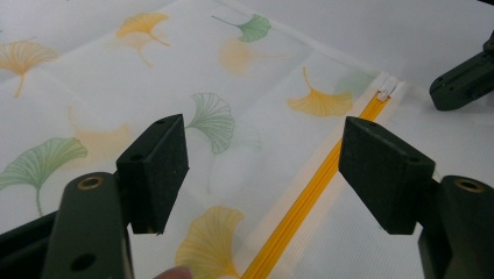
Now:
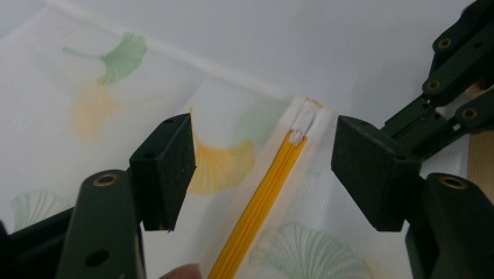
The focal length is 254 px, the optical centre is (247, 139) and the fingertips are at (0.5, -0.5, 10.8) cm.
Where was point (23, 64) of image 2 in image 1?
[185, 21]
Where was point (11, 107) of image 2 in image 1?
[180, 44]
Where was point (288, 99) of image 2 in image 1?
[375, 74]
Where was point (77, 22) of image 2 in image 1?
[218, 2]
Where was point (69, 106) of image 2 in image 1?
[220, 50]
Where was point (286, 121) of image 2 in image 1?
[374, 85]
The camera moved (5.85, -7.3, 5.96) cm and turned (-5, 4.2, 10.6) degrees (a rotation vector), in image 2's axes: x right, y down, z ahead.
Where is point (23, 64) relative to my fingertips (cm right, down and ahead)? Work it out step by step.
Same point in image 1: (185, 21)
Lens distortion: small
With the camera's turn undone = (185, 21) rotated by (5, -4.2, -10.6) degrees = (137, 6)
Parallax in x = 137 - 23 = 114 px
Pixels from centre = 137 - 247 = -110 px
Depth = (focal length * move right - pixels from centre * move ahead) / parallax = (254 * 5.85 - (-110) * 5.96) / 114 = (1485.9 - (-655.6)) / 114 = 2141.5 / 114 = 18.8 cm
Right of the camera ≈ -16.7 cm
Down from the camera ≈ -5.7 cm
From the fingertips = (right, down, depth) - fingertips = (-16.7, -5.7, 18.8) - (0.5, -0.5, 10.8) = (-17.2, -5.2, 8.0) cm
Would closing now pinch that exact spot? no
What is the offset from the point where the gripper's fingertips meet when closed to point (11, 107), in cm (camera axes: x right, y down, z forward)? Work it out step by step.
Same point in image 1: (180, 44)
Lens distortion: small
With the camera's turn undone = (180, 44) rotated by (5, -4.2, -10.6) degrees = (137, 32)
Parallax in x = 137 - 11 = 126 px
Pixels from centre = 137 - 247 = -110 px
Depth = (focal length * move right - pixels from centre * move ahead) / parallax = (254 * 5.85 - (-110) * 5.96) / 126 = (1485.9 - (-655.6)) / 126 = 2141.5 / 126 = 17.0 cm
Right of the camera ≈ -16.0 cm
Down from the camera ≈ -2.2 cm
From the fingertips = (right, down, depth) - fingertips = (-16.0, -2.2, 17.0) - (0.5, -0.5, 10.8) = (-16.5, -1.7, 6.2) cm
Would closing now pinch that exact spot? no
